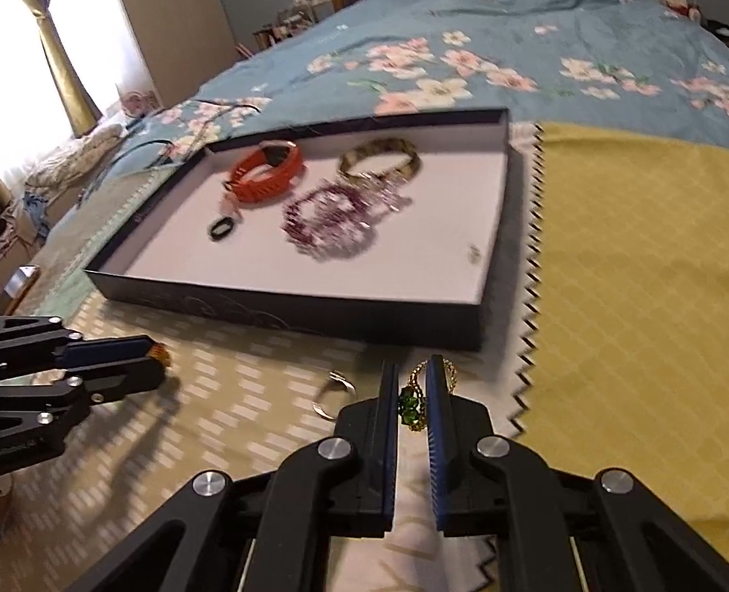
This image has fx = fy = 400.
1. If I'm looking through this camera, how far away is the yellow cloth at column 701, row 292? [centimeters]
The camera is 14.2 centimeters from the yellow cloth at column 701, row 292.
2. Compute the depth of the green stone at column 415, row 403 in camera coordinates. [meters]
Somewhere near 0.122 meters.
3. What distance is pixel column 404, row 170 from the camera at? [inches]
10.5 inches from the camera.
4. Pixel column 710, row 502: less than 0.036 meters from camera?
nope
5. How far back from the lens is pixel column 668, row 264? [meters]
I'd estimate 0.159 meters.
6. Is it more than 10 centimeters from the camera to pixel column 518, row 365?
yep
